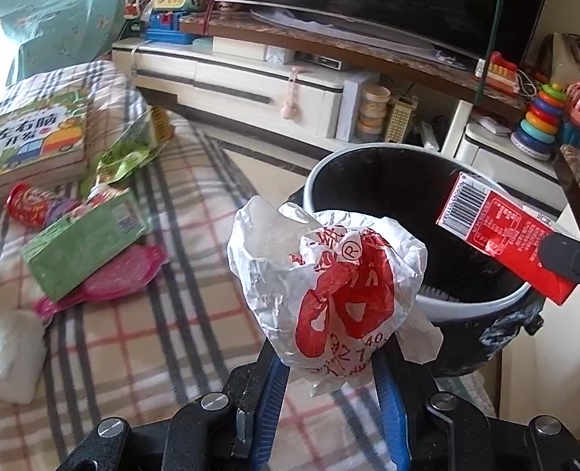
The carton at pixel x=503, y=230 lies at a distance from the green box at pixel x=86, y=244 of about 238 mm.
The range offset of the plaid bed at pixel x=127, y=386 beyond the crumpled white-and-red paper wrapper at pixel x=332, y=283 is 80 mm.
Of the green box at pixel x=86, y=244 and the TV stand at pixel x=287, y=82, the one in front from the camera's view is the green box.
The 3D distance between the crumpled white-and-red paper wrapper at pixel x=332, y=283 and the plaid bed at pixel x=127, y=386 comes to 145 mm.
Comparing the surface at x=433, y=145 with the round bin at pixel x=481, y=305, the nearer to the camera is the round bin at pixel x=481, y=305.
The camera is separated from the carton at pixel x=503, y=230 by 156 mm.
Of the surface at x=111, y=72 and the surface at x=546, y=339, the more remote from the camera is the surface at x=546, y=339.
